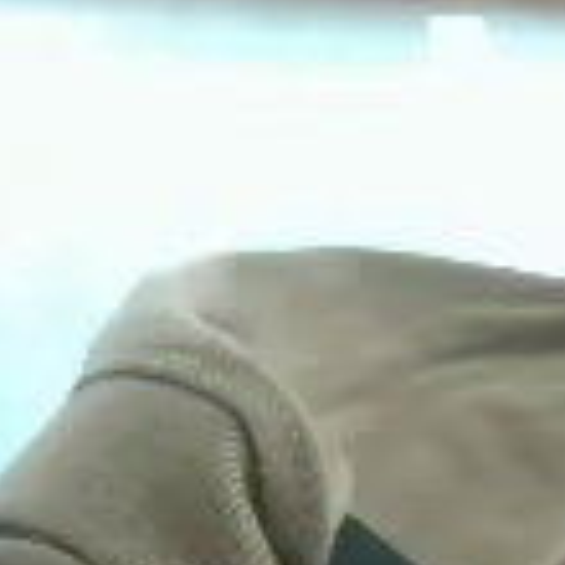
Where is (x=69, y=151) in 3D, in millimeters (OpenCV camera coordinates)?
(-116, -72, 677)

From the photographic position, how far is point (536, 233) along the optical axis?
808mm

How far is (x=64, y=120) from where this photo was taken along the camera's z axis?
2.246ft

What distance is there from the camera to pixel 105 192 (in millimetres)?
665

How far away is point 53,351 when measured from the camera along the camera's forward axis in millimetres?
607

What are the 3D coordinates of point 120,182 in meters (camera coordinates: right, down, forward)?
(-0.085, -0.052, 0.649)

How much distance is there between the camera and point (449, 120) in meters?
0.821

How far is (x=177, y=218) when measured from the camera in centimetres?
65.9

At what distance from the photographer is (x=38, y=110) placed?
67.6 cm

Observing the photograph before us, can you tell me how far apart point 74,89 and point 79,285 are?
0.421ft

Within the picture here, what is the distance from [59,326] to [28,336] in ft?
0.053

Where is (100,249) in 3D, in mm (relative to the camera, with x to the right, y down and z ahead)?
(-95, -17, 646)

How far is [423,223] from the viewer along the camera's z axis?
29.85 inches

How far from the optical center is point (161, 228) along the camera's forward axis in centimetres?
64.7

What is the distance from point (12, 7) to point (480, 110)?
322mm

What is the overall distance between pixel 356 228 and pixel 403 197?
0.166ft
